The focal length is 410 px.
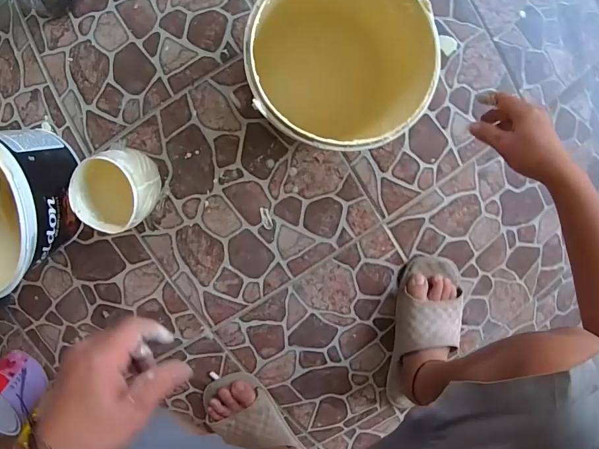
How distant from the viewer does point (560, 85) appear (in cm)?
54.3

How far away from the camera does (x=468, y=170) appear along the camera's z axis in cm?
56.0

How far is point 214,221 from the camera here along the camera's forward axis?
0.53 m

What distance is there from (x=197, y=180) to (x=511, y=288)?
0.53m

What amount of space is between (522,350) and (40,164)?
0.50m

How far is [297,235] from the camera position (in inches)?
21.74

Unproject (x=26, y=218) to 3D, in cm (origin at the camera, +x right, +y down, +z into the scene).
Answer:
(-27.1, 0.5, 33.7)

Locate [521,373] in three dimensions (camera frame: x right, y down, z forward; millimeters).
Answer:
(149, 109, 237)

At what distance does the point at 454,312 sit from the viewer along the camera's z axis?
565mm

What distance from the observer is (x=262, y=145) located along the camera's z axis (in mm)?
516

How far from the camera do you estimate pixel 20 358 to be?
0.53 m

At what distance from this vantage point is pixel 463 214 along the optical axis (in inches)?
22.67

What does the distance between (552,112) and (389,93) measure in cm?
31.7

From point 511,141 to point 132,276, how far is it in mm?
507

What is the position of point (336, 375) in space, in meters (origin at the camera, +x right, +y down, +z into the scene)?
(0.054, 0.241, 0.613)

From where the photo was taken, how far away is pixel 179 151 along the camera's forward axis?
0.51 meters

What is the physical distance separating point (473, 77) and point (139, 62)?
1.549 feet
